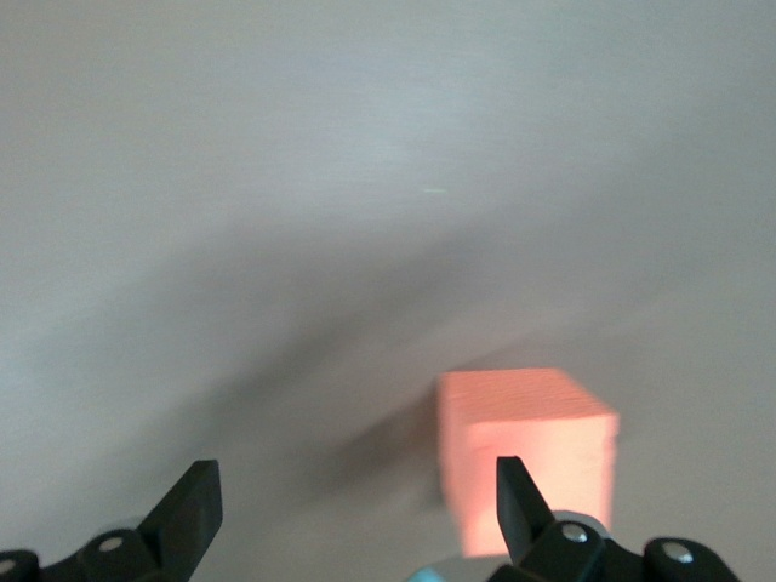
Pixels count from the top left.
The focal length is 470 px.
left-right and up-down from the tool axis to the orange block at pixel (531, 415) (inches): 3 to the right, 0 up
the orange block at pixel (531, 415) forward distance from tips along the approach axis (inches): 1
